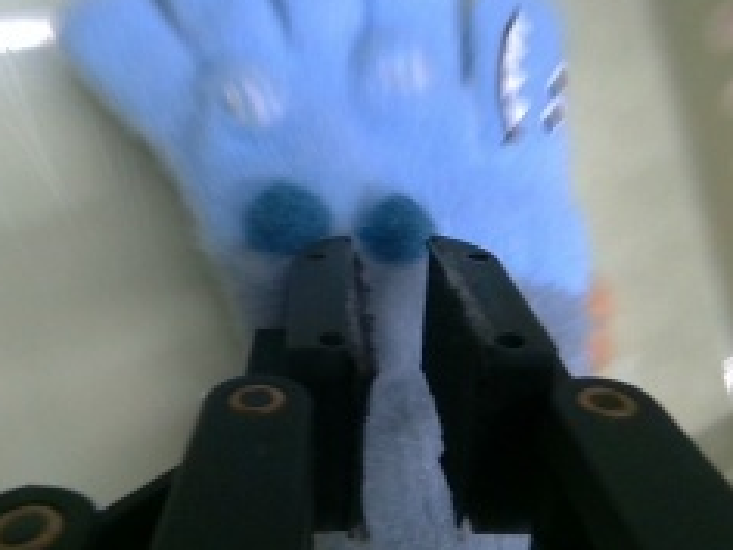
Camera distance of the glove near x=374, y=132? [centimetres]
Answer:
About 11.9 centimetres.
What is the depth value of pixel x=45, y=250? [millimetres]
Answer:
About 125 millimetres.
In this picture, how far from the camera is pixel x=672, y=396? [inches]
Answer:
About 6.7 inches.
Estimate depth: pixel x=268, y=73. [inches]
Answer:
About 4.5 inches.
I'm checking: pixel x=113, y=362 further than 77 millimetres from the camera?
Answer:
Yes.
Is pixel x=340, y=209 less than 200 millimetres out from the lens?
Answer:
Yes.
